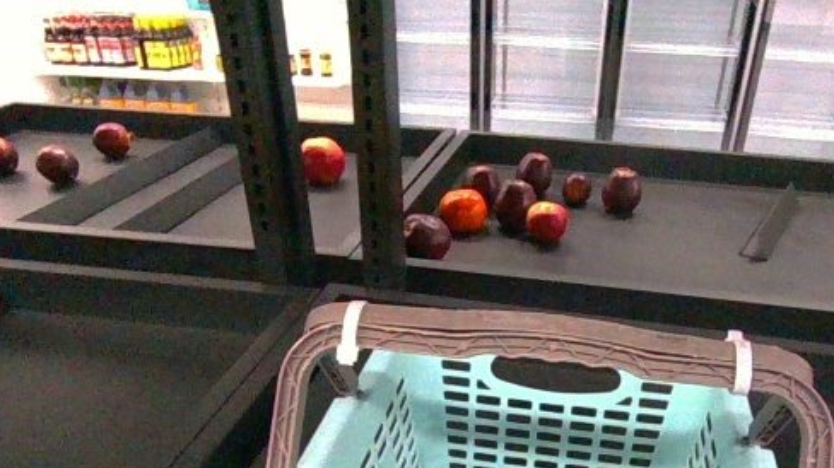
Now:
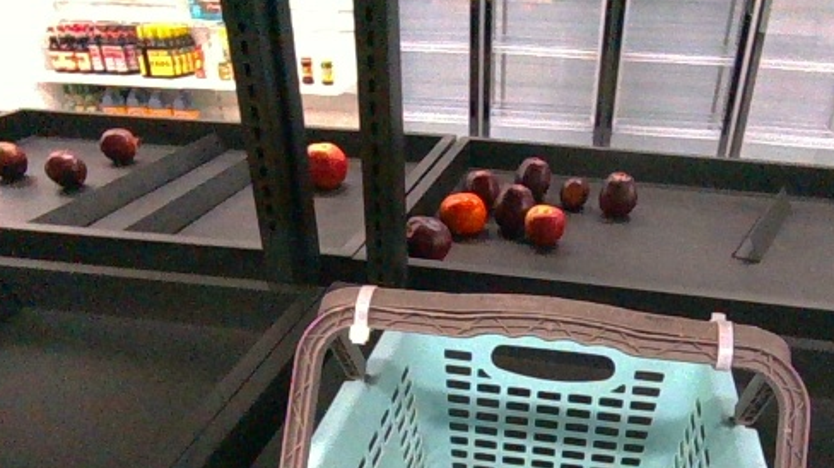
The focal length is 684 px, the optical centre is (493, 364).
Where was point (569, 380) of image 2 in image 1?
[573, 391]
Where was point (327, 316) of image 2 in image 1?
[313, 334]
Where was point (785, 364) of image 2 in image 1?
[807, 387]
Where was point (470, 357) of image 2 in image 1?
[469, 368]
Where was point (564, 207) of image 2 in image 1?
[567, 203]
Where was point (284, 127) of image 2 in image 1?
[276, 123]
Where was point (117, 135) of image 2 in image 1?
[109, 130]
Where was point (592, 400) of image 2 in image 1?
[596, 413]
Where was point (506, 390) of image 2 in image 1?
[507, 402]
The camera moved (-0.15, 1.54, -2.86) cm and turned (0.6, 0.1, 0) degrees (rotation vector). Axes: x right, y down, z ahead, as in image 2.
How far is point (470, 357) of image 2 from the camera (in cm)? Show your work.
Same point in image 1: (469, 368)
Lens distortion: small
With the camera's turn undone = (469, 368) rotated by (-0.6, -0.1, 0) degrees = (468, 375)
Shift in y = 375 - 357 = 18 px
Pixels from centre = 375 - 364 = 11 px
Depth = (focal length · move down - pixels from centre · move ahead) / shift = (684 · 1.54 - 11 · (-2.86)) / 18 = (1053.36 - (-31.46)) / 18 = 1084.82 / 18 = 60.3 cm
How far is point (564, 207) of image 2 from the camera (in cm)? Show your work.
Same point in image 1: (567, 203)
Lens distortion: small
With the camera's turn undone = (567, 203) rotated by (-0.6, -0.1, 0) degrees = (566, 211)
Shift in y = 211 - 207 = 4 px, too small to triangulate
Depth by eye ≈ 147.7 cm
